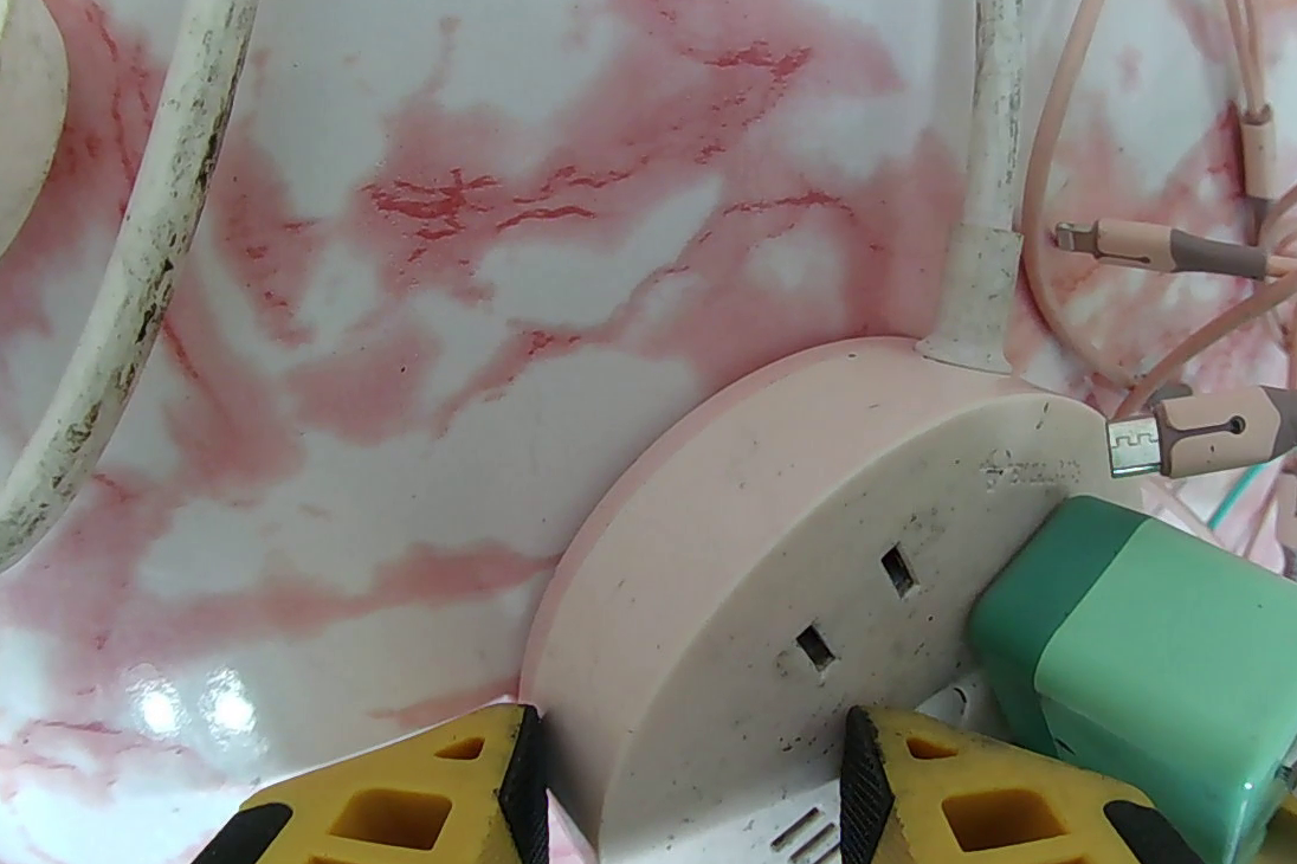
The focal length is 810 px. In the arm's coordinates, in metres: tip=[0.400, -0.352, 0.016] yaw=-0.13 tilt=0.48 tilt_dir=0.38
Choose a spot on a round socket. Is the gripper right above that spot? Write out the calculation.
Round socket: at (782, 566)
Going straight down, the gripper lands at: (647, 716)
Offset right in the image ≈ 0.009 m
Offset up in the image ≈ 0.027 m
Image right, in the arm's axes = (cos(yaw), sin(yaw)) = (cos(-0.13), sin(-0.13)) = (0.992, -0.130)
Image up, in the arm's axes = (-sin(yaw), cos(yaw)) = (0.130, 0.992)
Move = offset right × image right + offset up × image up = 0.009 × (0.992, -0.130) + 0.027 × (0.130, 0.992) = (0.012, 0.026) m
Target = tip + move = (0.400, -0.352) + (0.012, 0.026) = (0.412, -0.326) m
Distance to move = √(0.012² + 0.026²) = 0.029 m
Lined up (within 0.02 m)? 0.029 ≥ 0.02, so no
